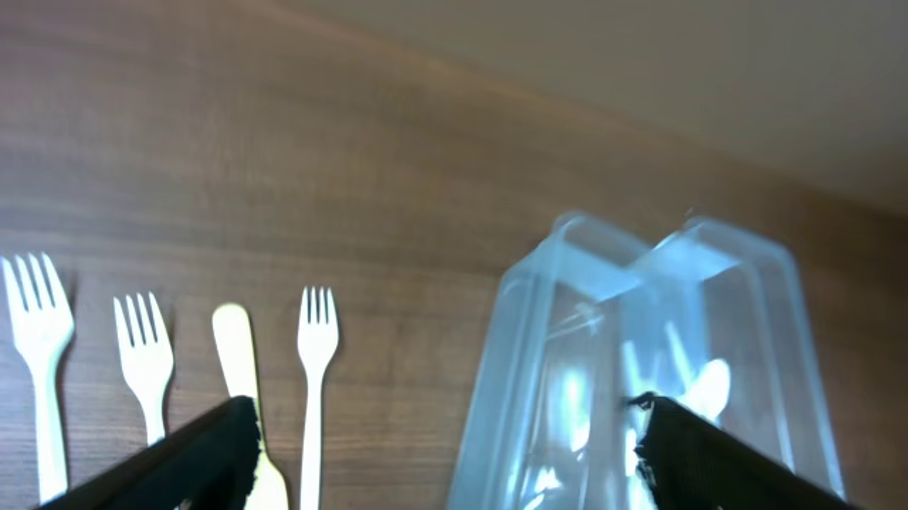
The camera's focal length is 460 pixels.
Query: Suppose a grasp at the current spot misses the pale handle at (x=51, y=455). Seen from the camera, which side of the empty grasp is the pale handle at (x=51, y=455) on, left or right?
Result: Left.
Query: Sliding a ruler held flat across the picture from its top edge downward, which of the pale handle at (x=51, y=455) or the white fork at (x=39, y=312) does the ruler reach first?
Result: The white fork.
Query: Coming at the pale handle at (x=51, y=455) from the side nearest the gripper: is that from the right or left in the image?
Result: Right.
